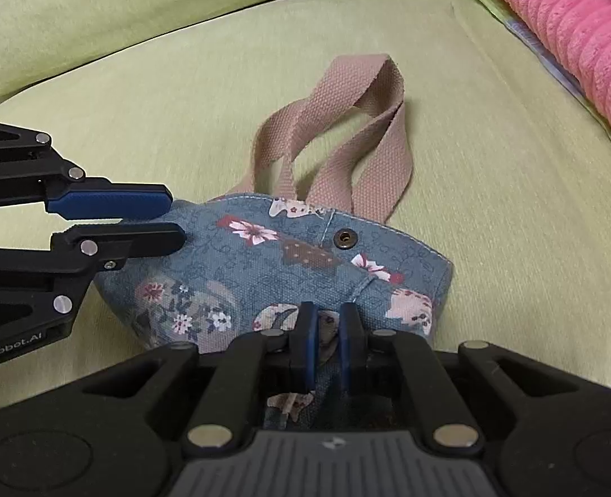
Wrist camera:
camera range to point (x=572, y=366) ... 0.167 meters
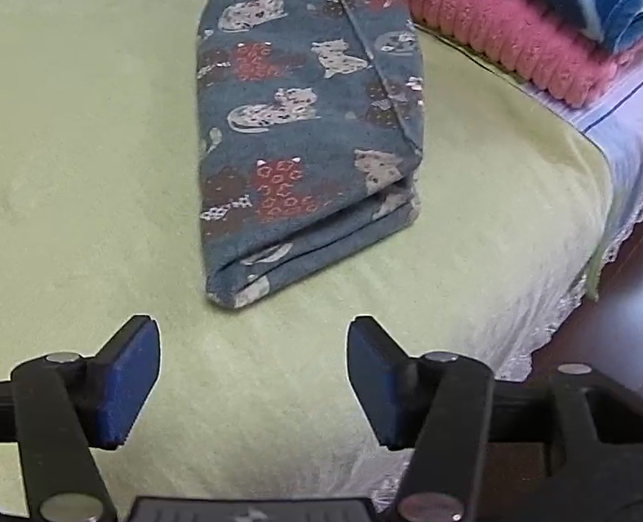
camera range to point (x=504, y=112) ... 0.494 meters
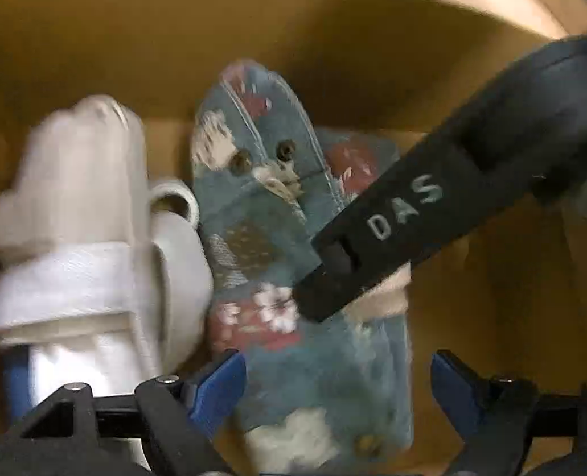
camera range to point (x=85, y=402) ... 0.087 meters
